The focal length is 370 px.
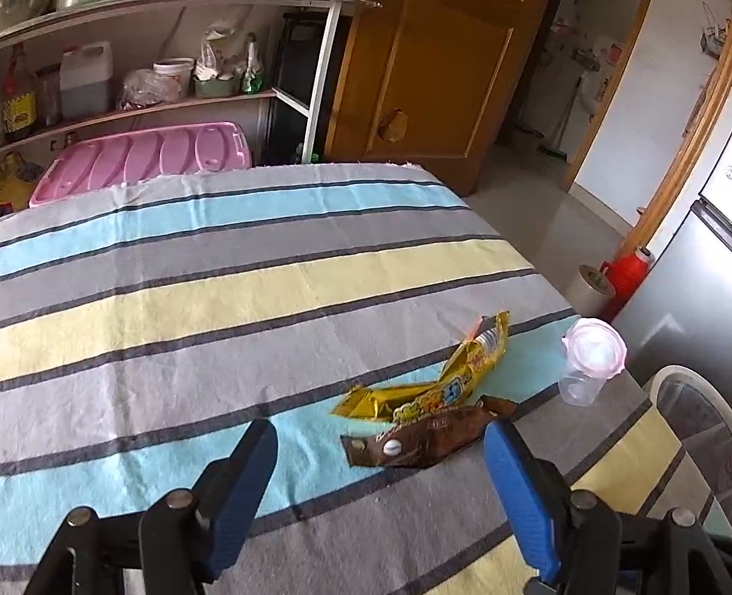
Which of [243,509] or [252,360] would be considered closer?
[243,509]

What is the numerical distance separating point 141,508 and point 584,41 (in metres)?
3.982

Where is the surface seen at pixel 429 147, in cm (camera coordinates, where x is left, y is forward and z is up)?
(-23.4, 131.5, 56.9)

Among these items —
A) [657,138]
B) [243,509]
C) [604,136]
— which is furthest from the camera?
[604,136]

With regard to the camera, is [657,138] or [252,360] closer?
[252,360]

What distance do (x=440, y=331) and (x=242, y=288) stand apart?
12.5cm

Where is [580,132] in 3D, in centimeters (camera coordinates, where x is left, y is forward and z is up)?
(-199.4, 285.6, 160.8)

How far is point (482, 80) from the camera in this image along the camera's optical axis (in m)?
1.193

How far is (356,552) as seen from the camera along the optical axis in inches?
4.90

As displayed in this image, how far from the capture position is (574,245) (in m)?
1.631

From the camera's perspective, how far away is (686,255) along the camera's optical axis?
52.1 centimetres

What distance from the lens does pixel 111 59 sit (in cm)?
69.0

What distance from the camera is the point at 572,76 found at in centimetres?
261.5

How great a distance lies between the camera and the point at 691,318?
1.731 ft

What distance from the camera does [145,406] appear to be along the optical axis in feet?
0.491

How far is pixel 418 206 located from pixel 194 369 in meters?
0.252

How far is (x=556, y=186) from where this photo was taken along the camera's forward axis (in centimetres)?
228.9

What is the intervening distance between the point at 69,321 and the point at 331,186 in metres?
0.250

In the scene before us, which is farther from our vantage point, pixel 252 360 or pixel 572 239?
pixel 572 239

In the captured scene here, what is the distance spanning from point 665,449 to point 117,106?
129.4cm

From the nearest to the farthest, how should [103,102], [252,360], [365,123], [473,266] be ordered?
[252,360]
[473,266]
[103,102]
[365,123]

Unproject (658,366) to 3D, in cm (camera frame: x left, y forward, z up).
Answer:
(-62.2, 60.4, -13.3)

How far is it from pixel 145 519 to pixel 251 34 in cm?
122.0
